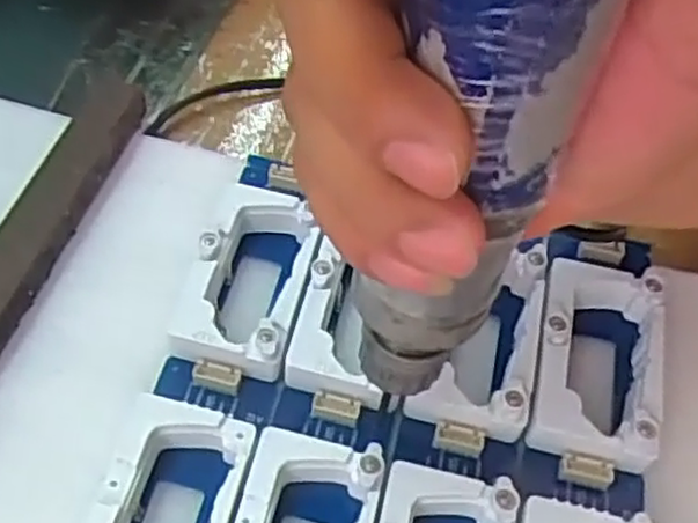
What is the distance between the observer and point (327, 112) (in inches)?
6.27

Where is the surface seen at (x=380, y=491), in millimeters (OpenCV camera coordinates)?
(9, 69, 249)

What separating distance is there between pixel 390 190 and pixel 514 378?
0.435 feet

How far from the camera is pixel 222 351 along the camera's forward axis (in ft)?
0.90

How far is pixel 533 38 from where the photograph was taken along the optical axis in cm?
14.3

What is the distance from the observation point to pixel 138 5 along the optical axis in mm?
414

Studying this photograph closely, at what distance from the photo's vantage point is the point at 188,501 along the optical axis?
260 mm

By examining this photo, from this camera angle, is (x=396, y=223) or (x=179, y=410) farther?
(x=179, y=410)

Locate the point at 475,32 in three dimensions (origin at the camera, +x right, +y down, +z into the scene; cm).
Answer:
(2.2, -3.9, 14.4)

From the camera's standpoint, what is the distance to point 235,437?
258 mm

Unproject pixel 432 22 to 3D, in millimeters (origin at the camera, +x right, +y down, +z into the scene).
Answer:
(15, -42, 148)

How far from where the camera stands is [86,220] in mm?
316

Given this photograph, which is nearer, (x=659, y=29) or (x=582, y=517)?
(x=659, y=29)

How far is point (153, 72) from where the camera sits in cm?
38.7

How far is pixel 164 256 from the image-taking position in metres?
0.31

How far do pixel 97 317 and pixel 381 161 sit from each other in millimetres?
171

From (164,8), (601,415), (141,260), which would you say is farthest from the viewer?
(164,8)

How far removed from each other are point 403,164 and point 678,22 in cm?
5.7

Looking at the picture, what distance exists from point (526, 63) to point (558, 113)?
0.63 inches

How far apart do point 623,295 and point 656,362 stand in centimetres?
3.0

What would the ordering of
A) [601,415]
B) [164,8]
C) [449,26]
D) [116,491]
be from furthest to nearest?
[164,8] → [601,415] → [116,491] → [449,26]

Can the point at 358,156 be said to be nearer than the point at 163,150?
Yes

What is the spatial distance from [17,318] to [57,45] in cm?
16.9
